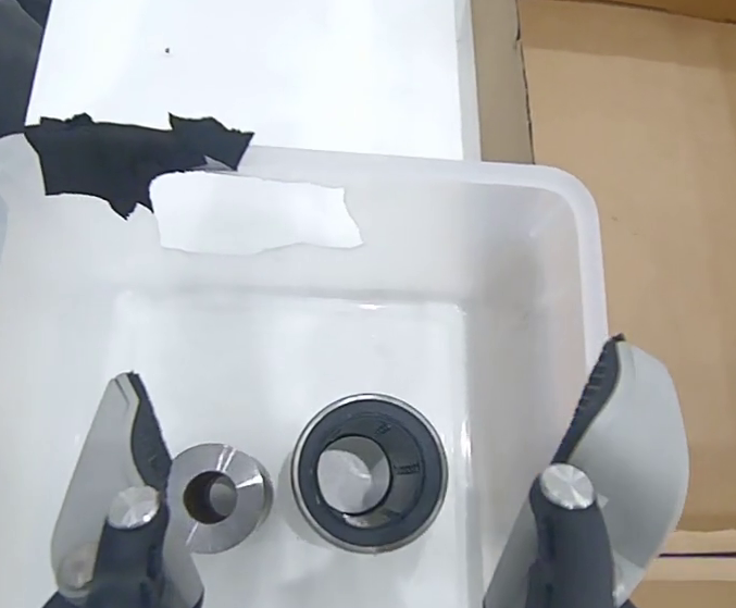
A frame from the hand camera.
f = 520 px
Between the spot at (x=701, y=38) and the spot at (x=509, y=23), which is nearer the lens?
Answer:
the spot at (x=509, y=23)
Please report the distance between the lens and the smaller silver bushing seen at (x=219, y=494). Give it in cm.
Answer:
18.4 cm
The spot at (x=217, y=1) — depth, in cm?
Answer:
31.2 cm
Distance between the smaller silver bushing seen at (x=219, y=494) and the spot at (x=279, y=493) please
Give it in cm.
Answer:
4.6 cm
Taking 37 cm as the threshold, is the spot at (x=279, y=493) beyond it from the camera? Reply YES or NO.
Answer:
NO
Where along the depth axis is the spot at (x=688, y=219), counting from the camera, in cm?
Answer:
29.0 cm
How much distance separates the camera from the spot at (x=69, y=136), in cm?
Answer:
15.9 cm
